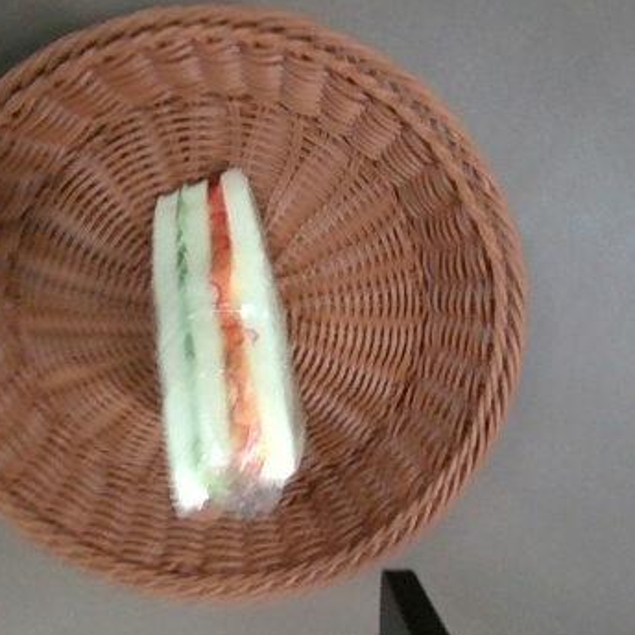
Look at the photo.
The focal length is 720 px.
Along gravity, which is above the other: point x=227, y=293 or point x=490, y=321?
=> Point x=227, y=293
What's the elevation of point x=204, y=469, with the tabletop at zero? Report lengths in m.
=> 0.11 metres
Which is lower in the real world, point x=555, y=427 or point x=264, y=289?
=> Point x=555, y=427
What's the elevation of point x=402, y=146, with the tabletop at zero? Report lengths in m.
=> 0.02 metres
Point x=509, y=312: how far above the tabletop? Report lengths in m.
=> 0.04 metres
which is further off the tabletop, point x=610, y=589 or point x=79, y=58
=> Point x=79, y=58
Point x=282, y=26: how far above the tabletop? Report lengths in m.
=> 0.04 metres
